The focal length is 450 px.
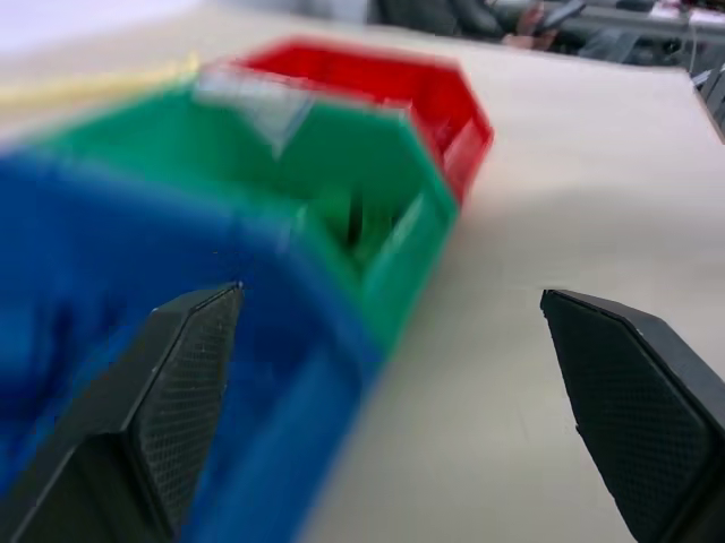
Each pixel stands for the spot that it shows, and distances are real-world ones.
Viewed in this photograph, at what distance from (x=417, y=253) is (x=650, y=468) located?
0.533ft

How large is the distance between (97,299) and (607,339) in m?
0.211

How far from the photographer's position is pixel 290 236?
0.145m

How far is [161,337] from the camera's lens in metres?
0.069

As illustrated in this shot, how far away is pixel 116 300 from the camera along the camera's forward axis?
0.207 m

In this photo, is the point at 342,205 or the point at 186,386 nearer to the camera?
the point at 186,386

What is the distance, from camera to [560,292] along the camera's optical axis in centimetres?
9.4

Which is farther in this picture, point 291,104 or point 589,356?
point 291,104

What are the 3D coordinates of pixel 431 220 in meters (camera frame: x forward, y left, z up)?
(0.242, -0.038, 0.029)

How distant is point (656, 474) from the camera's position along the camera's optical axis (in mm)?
64

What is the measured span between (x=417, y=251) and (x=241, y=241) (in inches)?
4.05

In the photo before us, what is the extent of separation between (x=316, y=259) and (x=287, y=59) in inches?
10.07

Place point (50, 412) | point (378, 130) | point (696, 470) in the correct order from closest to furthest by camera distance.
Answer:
point (696, 470) → point (50, 412) → point (378, 130)

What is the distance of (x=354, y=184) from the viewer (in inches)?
10.57

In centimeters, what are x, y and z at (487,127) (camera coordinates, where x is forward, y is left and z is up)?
(33.9, -9.7, 11.2)

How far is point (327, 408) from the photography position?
0.481 feet

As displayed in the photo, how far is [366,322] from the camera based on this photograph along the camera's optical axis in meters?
0.172

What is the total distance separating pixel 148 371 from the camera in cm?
6.2

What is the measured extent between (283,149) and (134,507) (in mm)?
240

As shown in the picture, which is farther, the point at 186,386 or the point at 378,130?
the point at 378,130

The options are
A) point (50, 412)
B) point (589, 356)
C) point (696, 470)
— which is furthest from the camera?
point (50, 412)

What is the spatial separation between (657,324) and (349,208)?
19.9 centimetres

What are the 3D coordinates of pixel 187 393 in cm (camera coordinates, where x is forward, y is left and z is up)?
(7.0, 2.7, -1.9)
